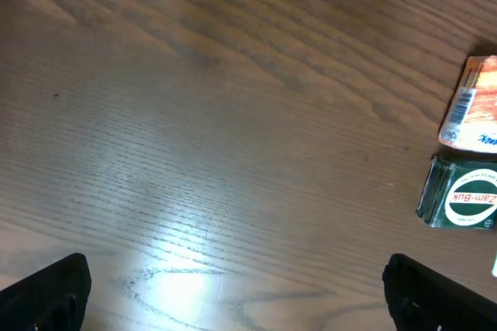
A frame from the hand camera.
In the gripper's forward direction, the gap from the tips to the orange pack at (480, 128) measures 16 centimetres.
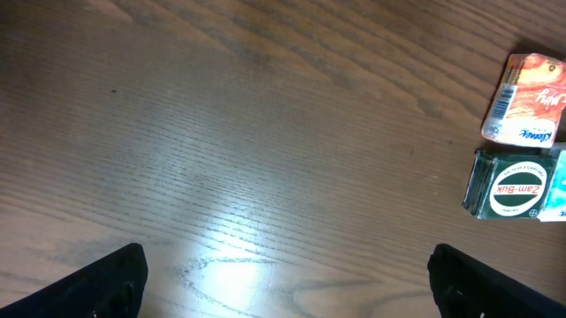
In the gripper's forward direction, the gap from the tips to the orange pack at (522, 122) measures 16 centimetres.
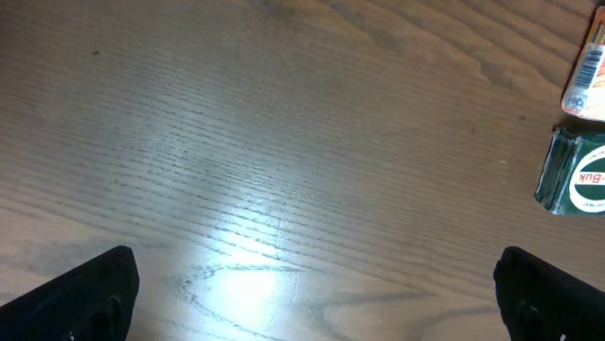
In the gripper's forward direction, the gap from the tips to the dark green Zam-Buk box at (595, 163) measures 15 centimetres.
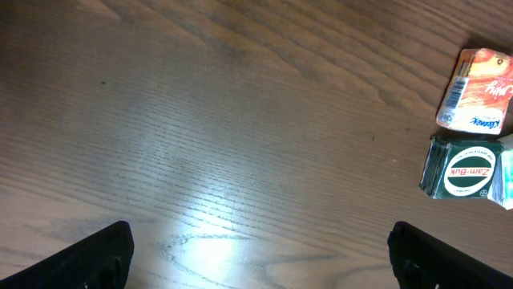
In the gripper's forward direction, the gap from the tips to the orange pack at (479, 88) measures 16 centimetres.
